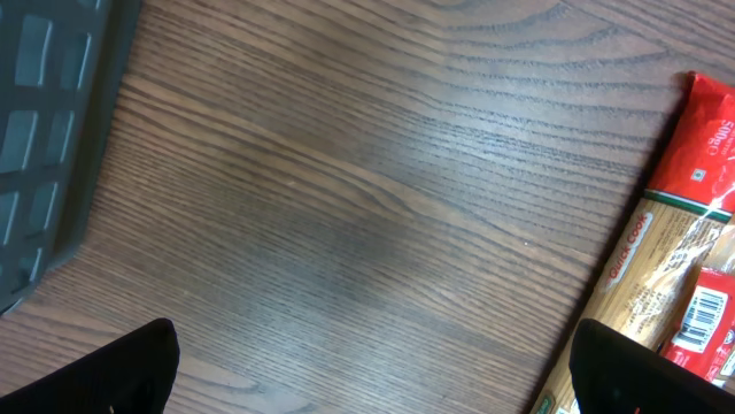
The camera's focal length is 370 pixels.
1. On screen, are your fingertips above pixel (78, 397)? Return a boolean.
True
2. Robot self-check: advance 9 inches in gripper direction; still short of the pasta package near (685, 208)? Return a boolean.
False
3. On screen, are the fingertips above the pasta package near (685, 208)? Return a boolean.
False
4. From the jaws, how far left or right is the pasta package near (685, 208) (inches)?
6.5 inches to the right
